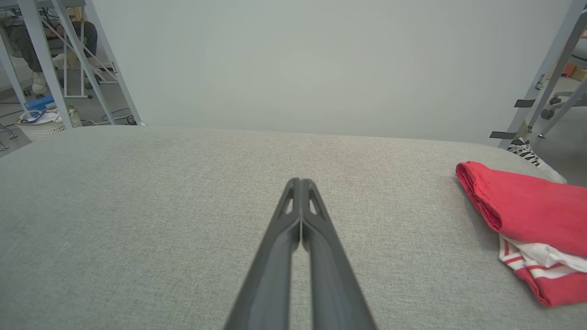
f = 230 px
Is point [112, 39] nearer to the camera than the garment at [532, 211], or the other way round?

Going with the garment at [532, 211].

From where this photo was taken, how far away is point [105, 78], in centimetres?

240.1 centimetres, roughly.

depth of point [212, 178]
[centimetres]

Depth: 33.2 centimetres.

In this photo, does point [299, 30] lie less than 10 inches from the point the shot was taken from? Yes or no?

no

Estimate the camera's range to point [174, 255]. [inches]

9.2 inches, roughly.

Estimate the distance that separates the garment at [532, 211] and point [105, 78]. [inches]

approx 130.9 inches

